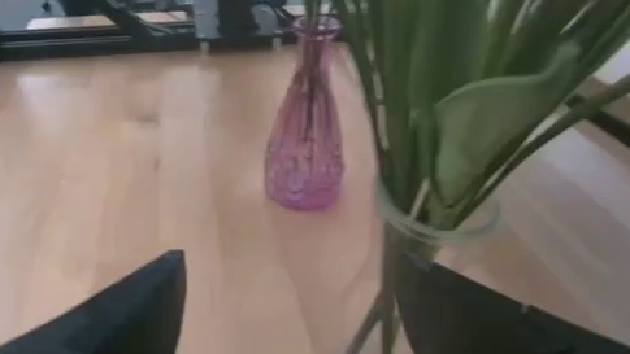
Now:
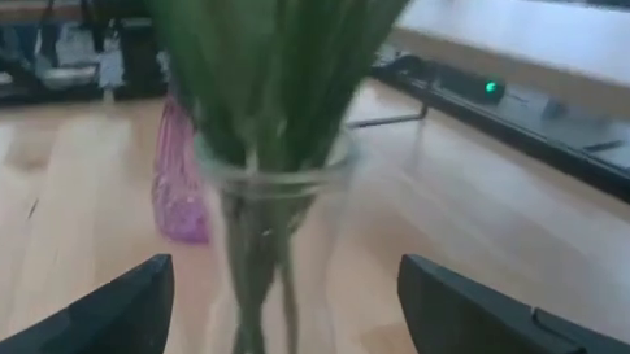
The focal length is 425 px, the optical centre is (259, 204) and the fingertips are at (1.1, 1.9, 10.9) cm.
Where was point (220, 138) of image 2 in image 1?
[398, 189]
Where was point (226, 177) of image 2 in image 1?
[394, 217]
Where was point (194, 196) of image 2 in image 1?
[306, 163]
